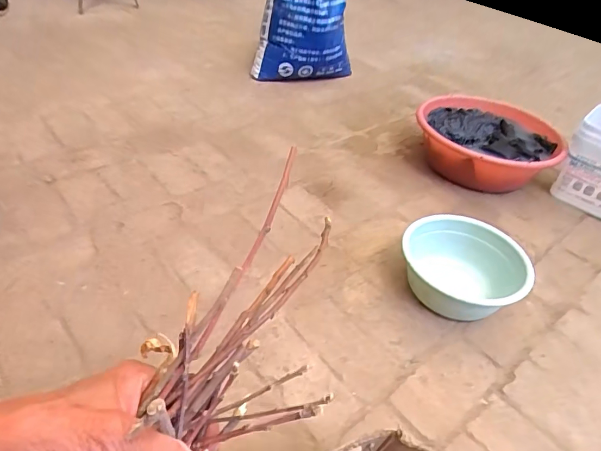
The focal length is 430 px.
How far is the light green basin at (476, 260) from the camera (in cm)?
95.5
